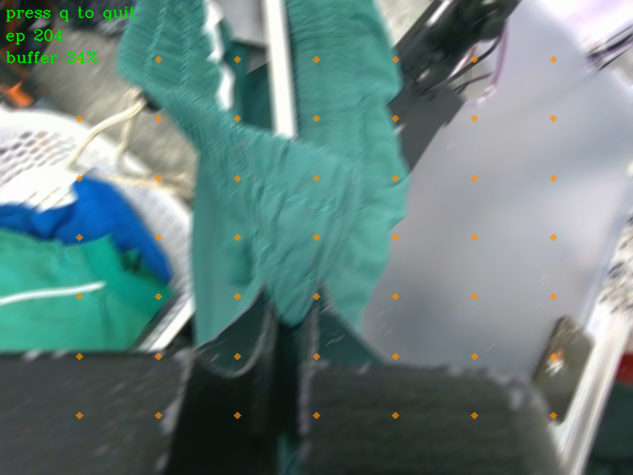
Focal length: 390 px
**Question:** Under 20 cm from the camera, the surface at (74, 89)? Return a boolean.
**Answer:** False

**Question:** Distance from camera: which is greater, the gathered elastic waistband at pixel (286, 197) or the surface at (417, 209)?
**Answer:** The surface at (417, 209).

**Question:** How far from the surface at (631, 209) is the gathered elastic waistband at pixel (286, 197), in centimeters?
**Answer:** 83.8 cm.

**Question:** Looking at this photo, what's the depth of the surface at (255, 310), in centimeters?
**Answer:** 10.5 cm.

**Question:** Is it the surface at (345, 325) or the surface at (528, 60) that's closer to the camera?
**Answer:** The surface at (345, 325).

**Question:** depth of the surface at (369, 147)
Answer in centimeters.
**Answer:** 25.9 cm.

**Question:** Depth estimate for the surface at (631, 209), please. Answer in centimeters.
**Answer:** 70.2 cm.

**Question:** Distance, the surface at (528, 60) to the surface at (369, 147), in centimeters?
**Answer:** 59.9 cm.

